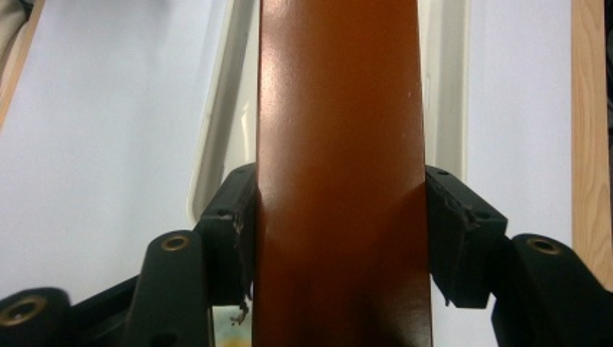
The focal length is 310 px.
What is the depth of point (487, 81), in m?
0.315
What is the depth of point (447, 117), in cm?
27.4
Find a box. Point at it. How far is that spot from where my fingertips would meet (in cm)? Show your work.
Where the fingertips would meet: pixel (330, 197), depth ~ 11.2 cm
Box: pixel (337, 109), depth ~ 8.0 cm
Forward = object depth - fingertip depth = 8.0 - 11.2 = -3.2 cm
Right of the fingertips ~ -0.1 cm
Down from the fingertips ~ -2.5 cm
Distance = sqrt(forward**2 + right**2 + down**2) = sqrt((-3.2)**2 + (-0.1)**2 + (-2.5)**2) = 4.1 cm
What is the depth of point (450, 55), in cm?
28.2
